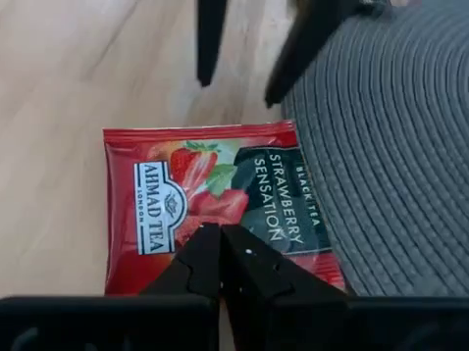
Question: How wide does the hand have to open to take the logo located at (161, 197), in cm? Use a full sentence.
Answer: Side to side, the width of the logo located at (161, 197) is about 1.7 centimeters.

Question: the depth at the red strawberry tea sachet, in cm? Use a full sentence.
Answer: As far as I can tell, the red strawberry tea sachet is 11.6 centimeters from the camera.

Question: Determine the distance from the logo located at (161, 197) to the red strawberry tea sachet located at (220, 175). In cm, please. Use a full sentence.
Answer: The 3D distance between the logo located at (161, 197) and the red strawberry tea sachet located at (220, 175) comes to 2.3 centimeters.

